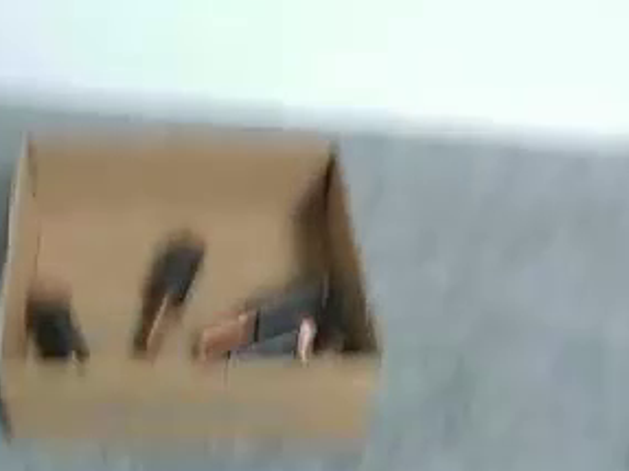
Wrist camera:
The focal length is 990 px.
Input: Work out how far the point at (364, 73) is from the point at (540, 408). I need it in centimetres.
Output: Roughly 23.9 cm.
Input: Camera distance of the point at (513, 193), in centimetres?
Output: Roughly 54.3 cm.
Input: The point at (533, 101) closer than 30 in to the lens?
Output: Yep.
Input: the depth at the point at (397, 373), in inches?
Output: Roughly 17.6 in.
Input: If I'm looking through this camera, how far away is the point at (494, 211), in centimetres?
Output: Roughly 53.1 cm.
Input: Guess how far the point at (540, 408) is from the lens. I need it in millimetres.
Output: Roughly 445 mm.
